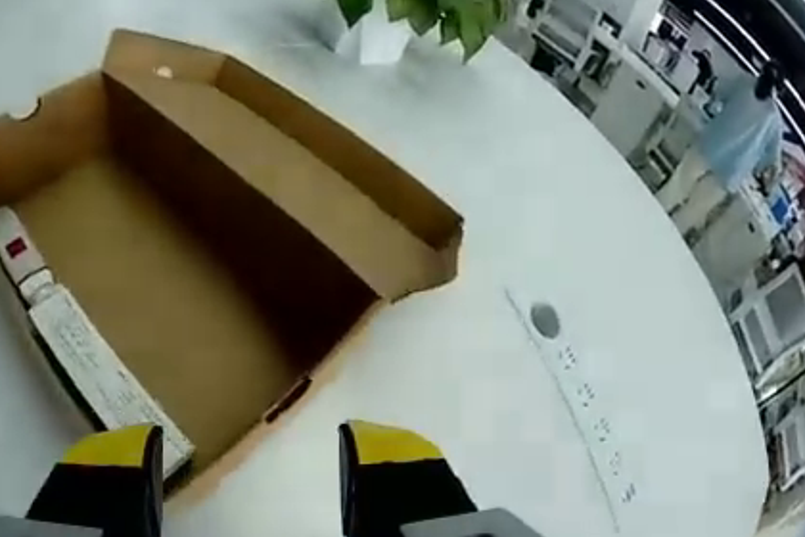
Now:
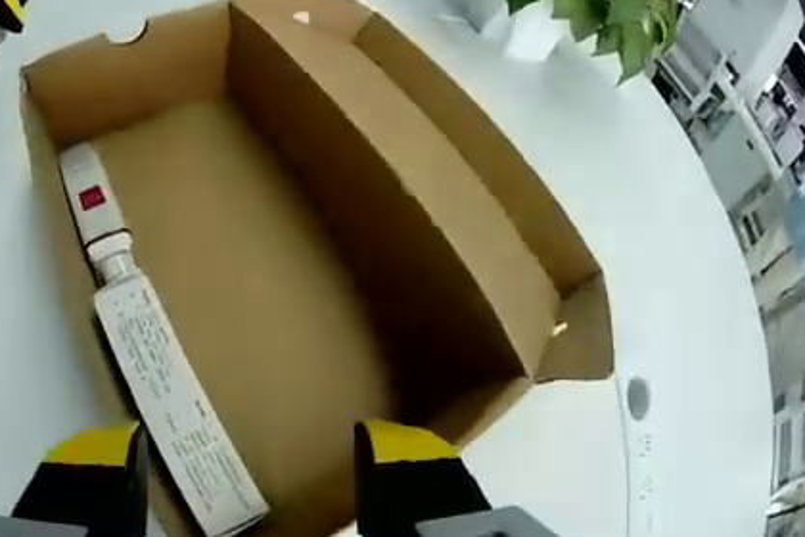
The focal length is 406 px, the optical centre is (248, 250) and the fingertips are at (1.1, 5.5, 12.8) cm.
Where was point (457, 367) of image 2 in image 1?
[326, 313]
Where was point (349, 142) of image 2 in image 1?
[218, 172]
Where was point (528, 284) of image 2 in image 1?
[388, 242]
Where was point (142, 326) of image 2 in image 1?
[68, 324]
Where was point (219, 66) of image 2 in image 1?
[103, 127]
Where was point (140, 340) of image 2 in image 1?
[68, 334]
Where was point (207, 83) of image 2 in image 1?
[96, 142]
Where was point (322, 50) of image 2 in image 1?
[186, 98]
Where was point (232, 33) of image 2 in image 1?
[109, 98]
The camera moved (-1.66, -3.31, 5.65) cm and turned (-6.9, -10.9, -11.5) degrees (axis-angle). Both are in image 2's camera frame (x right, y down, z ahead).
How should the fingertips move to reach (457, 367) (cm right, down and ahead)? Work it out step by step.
Same point in image 1: (326, 313)
Lens distortion: too large to triangulate
Depth by eye ~ 17.8 cm
Right of the camera ~ 10.4 cm
Down from the camera ~ 5.9 cm
Offset = (right, down, depth) - fingertips = (10.4, 5.9, 17.8) - (1.1, 5.5, 12.8) = (9.3, 0.4, 5.0) cm
Is that point where the fingertips would close? no
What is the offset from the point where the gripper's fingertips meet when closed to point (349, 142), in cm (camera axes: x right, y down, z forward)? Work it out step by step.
Same point in image 1: (218, 172)
Lens distortion: too large to triangulate
Depth by eye ~ 20.1 cm
Right of the camera ~ 5.2 cm
Down from the camera ~ -5.6 cm
Offset = (right, down, depth) - fingertips = (5.2, -5.6, 20.1) - (1.1, 5.5, 12.8) = (4.1, -11.1, 7.3) cm
Is that point where the fingertips would close? no
